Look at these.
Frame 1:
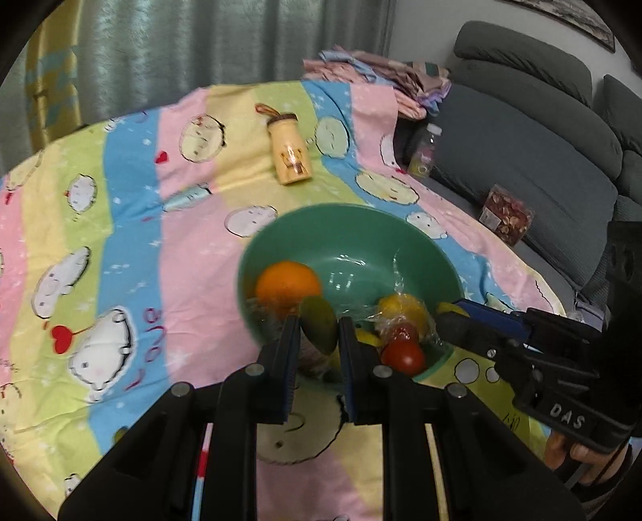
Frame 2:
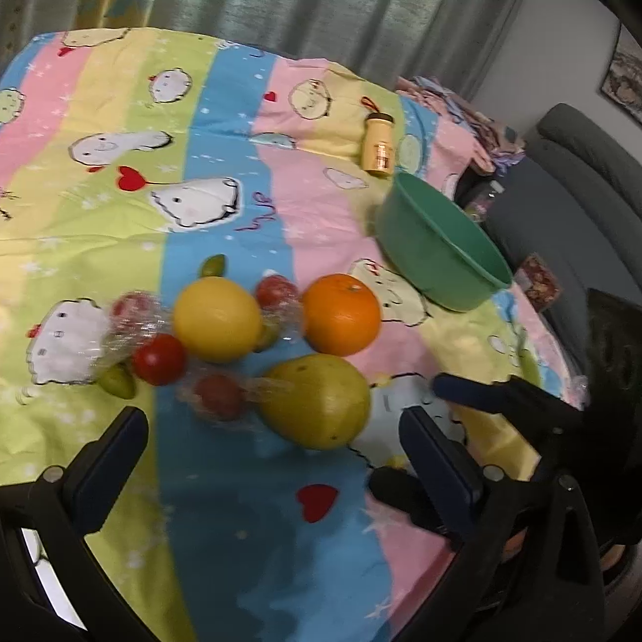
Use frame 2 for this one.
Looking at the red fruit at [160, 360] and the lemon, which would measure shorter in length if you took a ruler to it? red fruit
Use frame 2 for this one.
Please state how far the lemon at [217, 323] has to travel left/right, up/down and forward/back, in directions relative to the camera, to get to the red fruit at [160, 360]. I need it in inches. 1.3 left, 0.8 down, 0.3 back
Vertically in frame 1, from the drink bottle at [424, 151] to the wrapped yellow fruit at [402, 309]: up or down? down
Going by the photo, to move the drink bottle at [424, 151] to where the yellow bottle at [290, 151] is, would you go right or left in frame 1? left
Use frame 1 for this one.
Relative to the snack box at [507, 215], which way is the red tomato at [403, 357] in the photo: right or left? left
